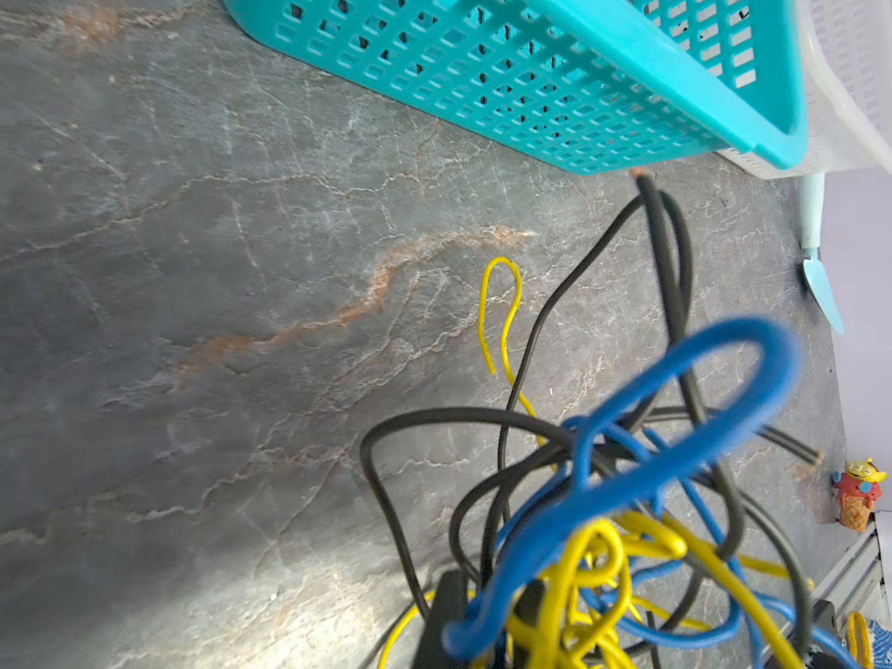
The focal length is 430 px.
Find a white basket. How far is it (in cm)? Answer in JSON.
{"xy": [846, 22], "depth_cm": 39.7}
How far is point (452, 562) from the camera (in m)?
0.186
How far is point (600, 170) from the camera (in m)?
0.239
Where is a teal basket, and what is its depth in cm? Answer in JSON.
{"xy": [597, 74], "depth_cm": 14.7}
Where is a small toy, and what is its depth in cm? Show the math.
Position in the image: (858, 488)
Endpoints: (839, 520), (870, 458)
Size in the image = sqrt((870 - 839)^2 + (520 - 458)^2) = 69 px
Physical size: about 7.3 cm
Distance from the camera = focal length * physical size / size in the image = 430 * 7.3 / 69 = 45.5 cm
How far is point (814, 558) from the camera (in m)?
0.430
